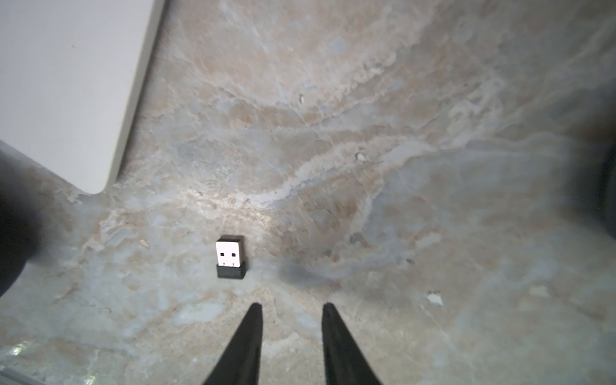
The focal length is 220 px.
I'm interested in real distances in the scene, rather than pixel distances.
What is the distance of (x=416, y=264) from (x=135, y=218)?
15.0cm

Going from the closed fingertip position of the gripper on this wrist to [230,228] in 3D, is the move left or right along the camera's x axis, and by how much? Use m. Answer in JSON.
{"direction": "left", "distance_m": 0.035}

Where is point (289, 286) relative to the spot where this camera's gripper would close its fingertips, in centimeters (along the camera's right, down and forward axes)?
(-0.3, -0.2, 2.4)

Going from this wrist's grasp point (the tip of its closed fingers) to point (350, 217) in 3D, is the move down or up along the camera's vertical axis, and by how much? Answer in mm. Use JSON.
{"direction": "up", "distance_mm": 40}

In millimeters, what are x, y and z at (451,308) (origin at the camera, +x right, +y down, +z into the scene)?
(81, 55, 110)

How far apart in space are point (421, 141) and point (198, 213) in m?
0.111

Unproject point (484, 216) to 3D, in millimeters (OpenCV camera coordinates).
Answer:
(85, 10, 97)

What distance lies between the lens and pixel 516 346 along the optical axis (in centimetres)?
11.1

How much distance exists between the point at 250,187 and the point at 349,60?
6.8cm

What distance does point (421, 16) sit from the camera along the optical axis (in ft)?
0.264

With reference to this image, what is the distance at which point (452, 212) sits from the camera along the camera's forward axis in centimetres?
9.8

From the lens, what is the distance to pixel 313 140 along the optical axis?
9.7 centimetres

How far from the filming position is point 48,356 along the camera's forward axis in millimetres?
162

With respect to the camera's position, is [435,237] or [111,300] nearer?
[435,237]

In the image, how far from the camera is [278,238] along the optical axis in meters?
0.112

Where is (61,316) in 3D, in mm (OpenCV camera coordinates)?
(-161, 80, 148)

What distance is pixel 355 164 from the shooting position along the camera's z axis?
9.7 cm

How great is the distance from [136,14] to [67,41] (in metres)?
0.035

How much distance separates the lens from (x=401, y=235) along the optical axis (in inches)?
4.07

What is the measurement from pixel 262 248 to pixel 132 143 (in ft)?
0.265

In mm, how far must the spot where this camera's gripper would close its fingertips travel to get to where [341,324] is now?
21

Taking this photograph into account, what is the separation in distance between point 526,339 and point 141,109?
21.7cm

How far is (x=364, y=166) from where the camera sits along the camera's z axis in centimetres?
9.7

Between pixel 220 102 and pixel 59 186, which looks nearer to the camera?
pixel 220 102

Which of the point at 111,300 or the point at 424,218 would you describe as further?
the point at 111,300
